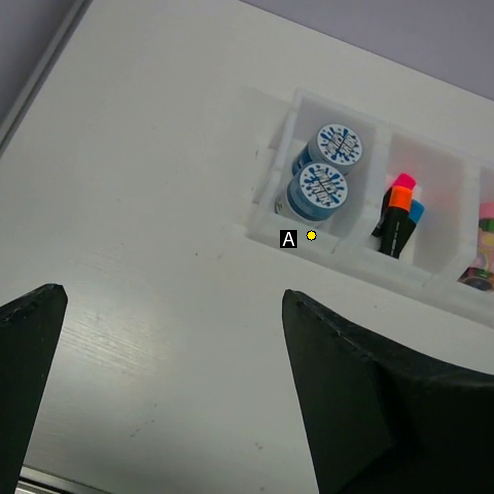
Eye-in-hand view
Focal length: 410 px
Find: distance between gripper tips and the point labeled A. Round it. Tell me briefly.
35 cm.

